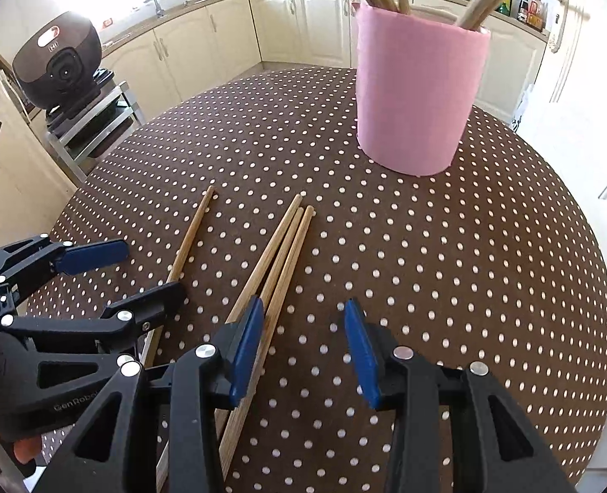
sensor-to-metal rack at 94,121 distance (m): 0.517
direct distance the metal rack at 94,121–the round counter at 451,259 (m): 0.895
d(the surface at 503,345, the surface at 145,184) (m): 0.272
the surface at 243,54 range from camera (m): 1.502
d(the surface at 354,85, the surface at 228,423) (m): 0.288
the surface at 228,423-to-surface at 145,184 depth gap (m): 0.090
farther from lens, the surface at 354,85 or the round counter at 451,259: surface at 354,85
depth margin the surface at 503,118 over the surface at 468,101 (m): 0.995
